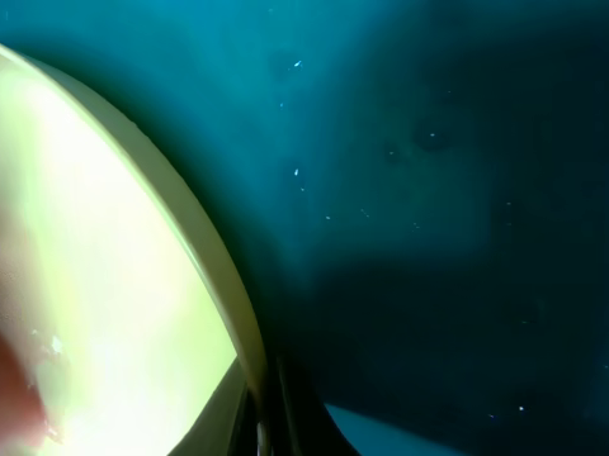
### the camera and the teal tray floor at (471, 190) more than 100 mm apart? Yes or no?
no

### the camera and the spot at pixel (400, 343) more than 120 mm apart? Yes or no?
no

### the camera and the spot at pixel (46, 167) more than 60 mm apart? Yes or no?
yes

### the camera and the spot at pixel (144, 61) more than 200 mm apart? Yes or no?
no

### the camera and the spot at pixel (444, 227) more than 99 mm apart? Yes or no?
no

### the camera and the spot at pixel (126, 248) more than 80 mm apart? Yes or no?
yes

